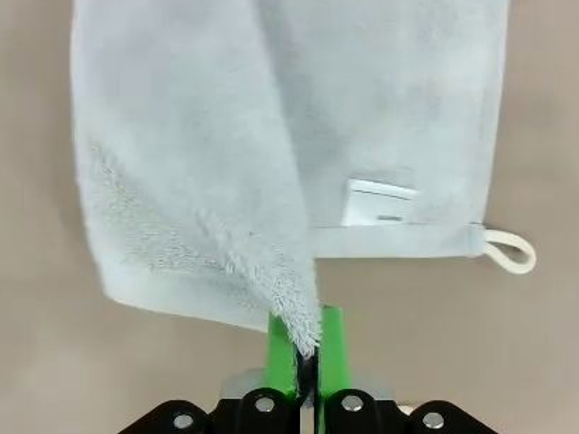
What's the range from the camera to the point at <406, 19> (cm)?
19.1
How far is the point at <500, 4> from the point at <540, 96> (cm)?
5.2
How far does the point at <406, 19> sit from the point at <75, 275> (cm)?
19.4
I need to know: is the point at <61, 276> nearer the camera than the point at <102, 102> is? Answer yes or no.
No
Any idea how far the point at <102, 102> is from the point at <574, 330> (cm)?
29.5
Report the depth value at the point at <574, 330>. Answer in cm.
28.4
